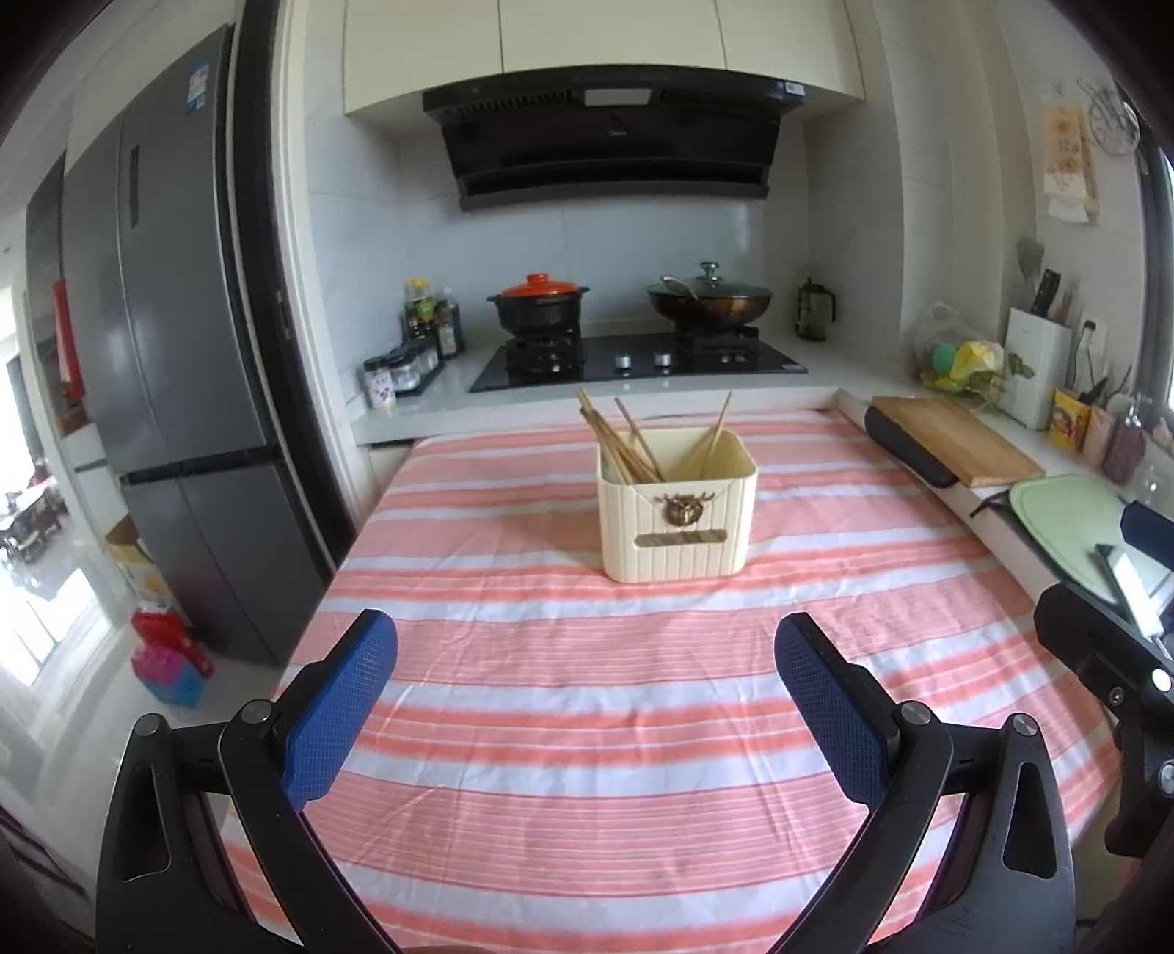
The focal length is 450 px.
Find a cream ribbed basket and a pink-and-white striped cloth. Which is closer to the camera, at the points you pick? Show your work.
Cream ribbed basket: at (682, 528), depth ~ 44.9 cm
Pink-and-white striped cloth: at (580, 759), depth ~ 31.3 cm
Compare the depths: 31.3 < 44.9
Closer to the camera: pink-and-white striped cloth
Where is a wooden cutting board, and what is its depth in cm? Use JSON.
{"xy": [927, 422], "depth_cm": 62.0}
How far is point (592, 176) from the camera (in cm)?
103.5
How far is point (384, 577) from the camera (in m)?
0.517
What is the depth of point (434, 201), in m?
1.128
